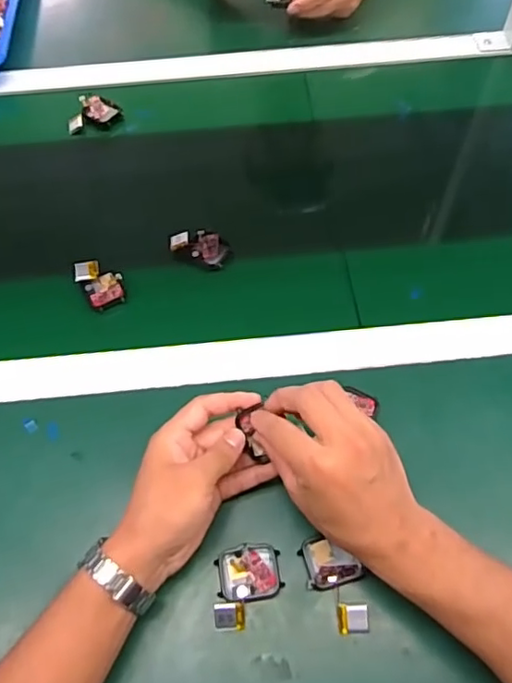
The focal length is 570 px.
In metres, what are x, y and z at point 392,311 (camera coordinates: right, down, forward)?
(0.202, -0.045, 0.850)

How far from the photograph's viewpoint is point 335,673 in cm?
39.4

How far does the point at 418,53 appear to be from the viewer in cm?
75.9

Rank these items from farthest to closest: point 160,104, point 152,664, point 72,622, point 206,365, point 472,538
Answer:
point 160,104, point 206,365, point 472,538, point 152,664, point 72,622

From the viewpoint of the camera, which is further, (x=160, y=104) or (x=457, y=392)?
(x=160, y=104)

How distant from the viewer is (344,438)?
0.36 m

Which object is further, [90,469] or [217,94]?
[217,94]

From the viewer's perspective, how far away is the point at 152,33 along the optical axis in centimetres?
81.7

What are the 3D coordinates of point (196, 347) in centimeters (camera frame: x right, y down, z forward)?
(-5.7, 0.6, 54.9)

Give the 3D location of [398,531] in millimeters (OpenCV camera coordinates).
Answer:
(92, 123, 371)

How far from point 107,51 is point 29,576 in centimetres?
69.2

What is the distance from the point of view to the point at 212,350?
54.6 centimetres

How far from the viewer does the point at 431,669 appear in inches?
15.33

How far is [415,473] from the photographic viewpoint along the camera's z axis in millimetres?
480

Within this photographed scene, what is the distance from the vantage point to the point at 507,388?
49.1 cm

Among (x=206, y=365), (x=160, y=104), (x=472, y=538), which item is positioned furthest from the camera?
(x=160, y=104)

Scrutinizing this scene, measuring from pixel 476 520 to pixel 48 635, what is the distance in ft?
1.06

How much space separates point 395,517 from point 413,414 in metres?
0.14

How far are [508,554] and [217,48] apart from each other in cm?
74.5

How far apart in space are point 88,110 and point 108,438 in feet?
1.34

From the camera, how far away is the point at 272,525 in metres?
0.44

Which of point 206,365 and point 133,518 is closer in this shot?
point 133,518

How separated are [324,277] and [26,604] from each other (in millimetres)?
379
